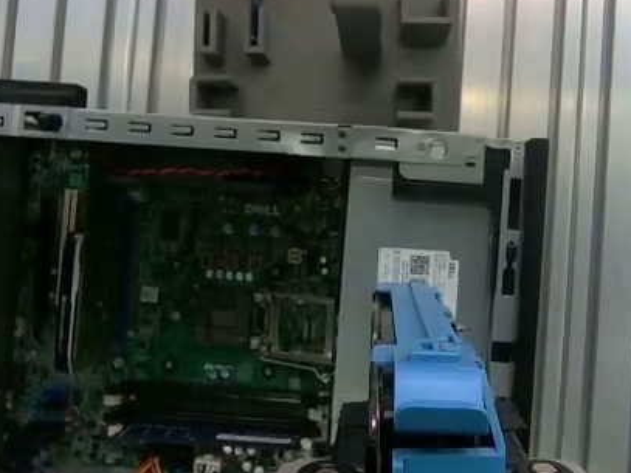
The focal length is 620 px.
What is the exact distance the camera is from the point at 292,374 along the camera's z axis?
474 millimetres

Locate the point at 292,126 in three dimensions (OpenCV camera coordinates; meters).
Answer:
(-0.011, -0.056, 0.313)

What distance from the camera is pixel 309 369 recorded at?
47.0 cm

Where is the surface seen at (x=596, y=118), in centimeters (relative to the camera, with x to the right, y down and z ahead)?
(22.3, -9.3, 46.2)

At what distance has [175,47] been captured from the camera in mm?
497

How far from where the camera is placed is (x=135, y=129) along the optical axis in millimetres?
320

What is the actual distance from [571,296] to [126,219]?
1.137 feet

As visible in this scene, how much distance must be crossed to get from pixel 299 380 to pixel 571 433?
21.7cm

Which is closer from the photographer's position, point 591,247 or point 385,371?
point 385,371

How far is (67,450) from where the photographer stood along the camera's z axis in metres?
0.492

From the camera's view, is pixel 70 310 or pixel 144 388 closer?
pixel 70 310

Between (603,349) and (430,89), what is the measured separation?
246 millimetres

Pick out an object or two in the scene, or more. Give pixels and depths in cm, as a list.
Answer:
- motherboard [219, 298]: 47.7 cm

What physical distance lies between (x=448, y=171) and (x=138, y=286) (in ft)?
0.906

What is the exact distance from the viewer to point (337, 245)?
46.7 cm

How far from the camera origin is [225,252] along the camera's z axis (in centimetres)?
47.6

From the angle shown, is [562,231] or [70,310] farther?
[562,231]

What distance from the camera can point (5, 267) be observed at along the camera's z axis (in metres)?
0.476
